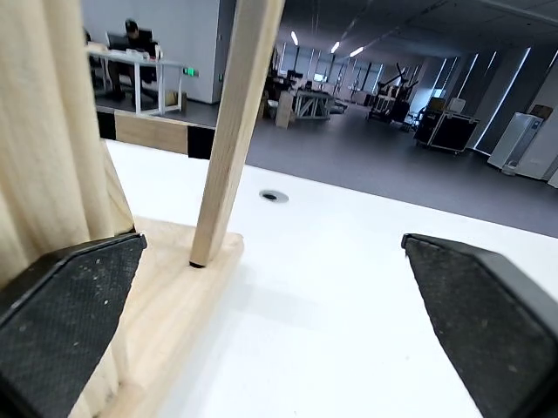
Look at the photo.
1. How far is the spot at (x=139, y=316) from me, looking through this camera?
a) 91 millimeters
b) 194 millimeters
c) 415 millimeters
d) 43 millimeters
b
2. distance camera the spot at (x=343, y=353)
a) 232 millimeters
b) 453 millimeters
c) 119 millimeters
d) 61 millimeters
a
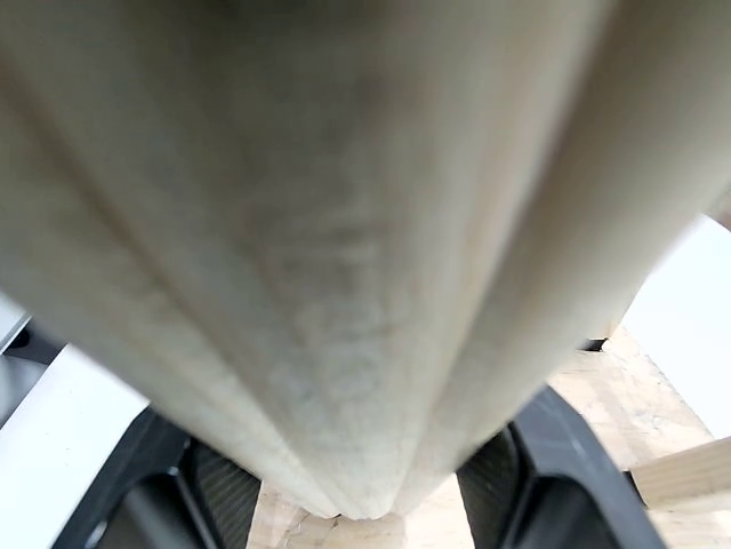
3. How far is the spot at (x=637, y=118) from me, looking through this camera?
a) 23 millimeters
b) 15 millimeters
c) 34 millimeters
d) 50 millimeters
c
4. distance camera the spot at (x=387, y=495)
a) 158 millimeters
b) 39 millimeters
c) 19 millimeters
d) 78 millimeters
d
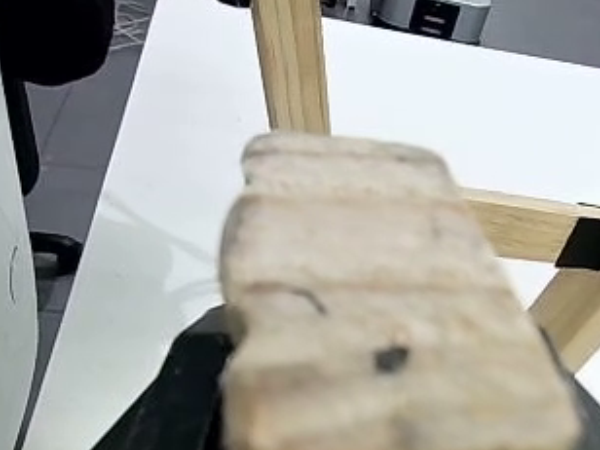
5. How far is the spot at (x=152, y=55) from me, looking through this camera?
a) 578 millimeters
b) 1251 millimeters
a
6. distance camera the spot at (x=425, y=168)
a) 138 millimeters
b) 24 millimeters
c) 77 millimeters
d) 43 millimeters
c
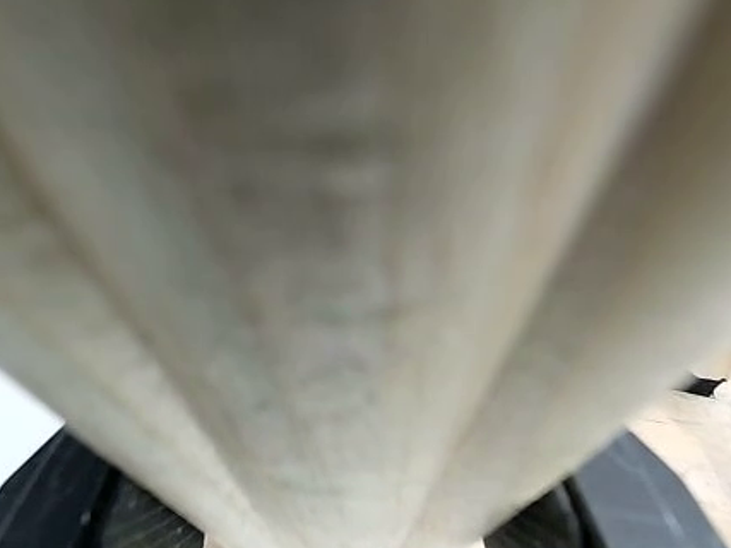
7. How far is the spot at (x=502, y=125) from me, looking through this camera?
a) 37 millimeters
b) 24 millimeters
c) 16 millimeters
a
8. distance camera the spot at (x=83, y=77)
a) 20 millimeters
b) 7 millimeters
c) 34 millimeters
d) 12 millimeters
c
